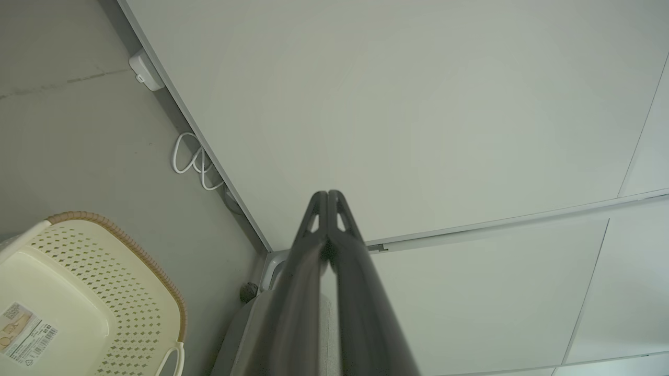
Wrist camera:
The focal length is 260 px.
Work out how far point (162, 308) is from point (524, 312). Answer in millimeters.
1364 millimeters.

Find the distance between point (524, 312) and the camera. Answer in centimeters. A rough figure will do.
109 centimeters.

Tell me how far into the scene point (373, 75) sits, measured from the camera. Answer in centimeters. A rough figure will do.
62 centimeters.

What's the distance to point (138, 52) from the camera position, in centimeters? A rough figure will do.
63 centimeters.

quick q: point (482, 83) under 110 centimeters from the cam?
Yes.

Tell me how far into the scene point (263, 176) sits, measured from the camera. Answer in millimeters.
796 millimeters.

